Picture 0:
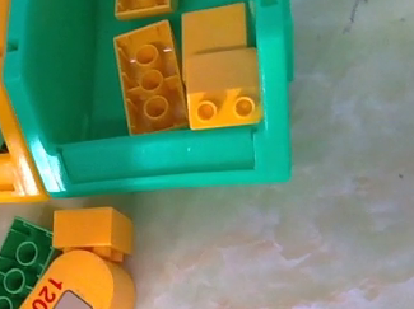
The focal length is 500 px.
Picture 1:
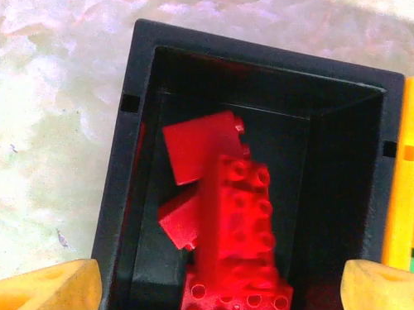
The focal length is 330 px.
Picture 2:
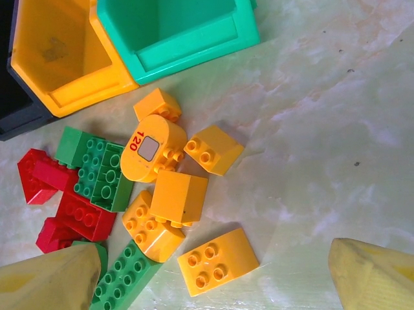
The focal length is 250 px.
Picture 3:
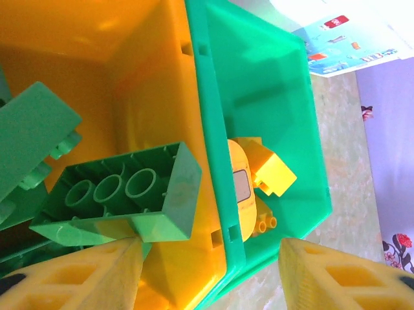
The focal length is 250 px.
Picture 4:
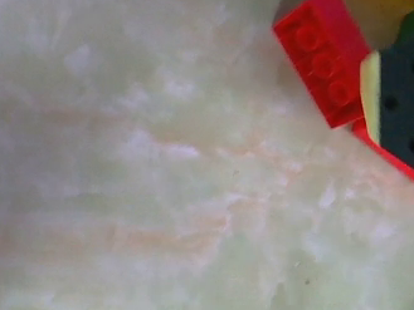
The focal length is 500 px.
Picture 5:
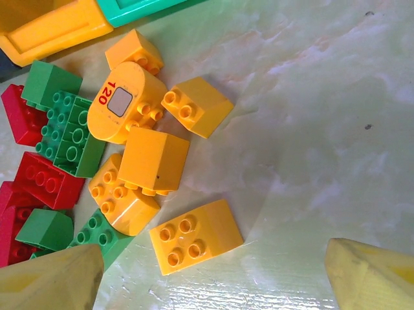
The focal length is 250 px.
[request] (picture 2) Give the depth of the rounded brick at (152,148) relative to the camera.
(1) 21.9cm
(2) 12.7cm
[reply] 1
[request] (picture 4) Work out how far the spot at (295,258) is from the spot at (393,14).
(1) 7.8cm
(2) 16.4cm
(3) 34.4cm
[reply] 2
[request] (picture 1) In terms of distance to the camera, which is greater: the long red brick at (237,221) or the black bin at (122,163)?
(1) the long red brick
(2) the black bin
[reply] 1
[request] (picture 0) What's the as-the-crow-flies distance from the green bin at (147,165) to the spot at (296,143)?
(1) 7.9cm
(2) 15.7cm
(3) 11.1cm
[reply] 1
